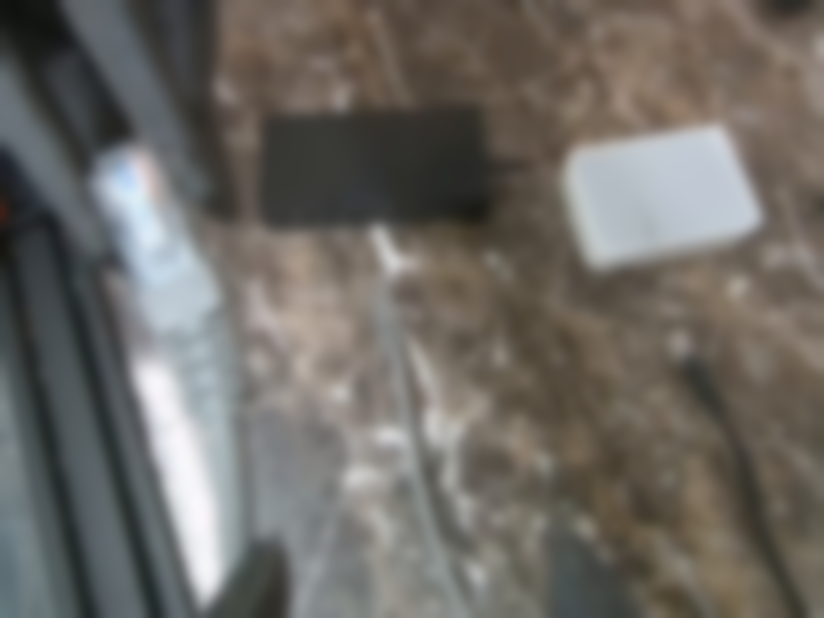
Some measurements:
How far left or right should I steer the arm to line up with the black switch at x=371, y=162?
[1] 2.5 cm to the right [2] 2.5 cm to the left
2
